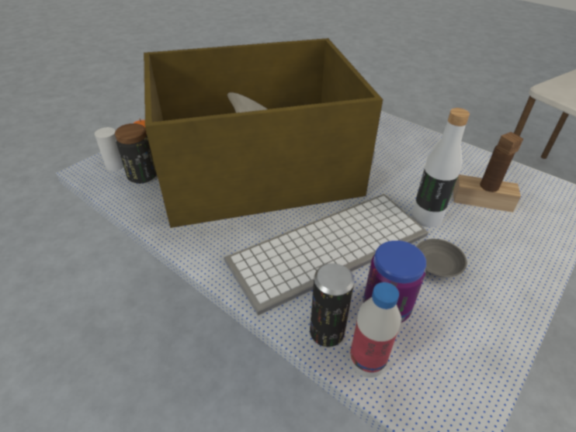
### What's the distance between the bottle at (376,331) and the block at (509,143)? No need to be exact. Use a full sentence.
Taking depth into account, the bottle at (376,331) and the block at (509,143) are 468 mm apart.

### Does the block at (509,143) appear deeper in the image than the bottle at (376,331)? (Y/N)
Y.

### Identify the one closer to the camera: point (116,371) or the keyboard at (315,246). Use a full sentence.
Out of point (116,371) and the keyboard at (315,246), closest to the camera is the keyboard at (315,246).

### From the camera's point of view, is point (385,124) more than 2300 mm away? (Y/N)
N.

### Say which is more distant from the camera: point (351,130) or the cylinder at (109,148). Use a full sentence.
For point (351,130) versus the cylinder at (109,148), the deeper object is the cylinder at (109,148).

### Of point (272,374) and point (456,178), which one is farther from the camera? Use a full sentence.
Comparing point (272,374) and point (456,178), the more distant object is point (272,374).

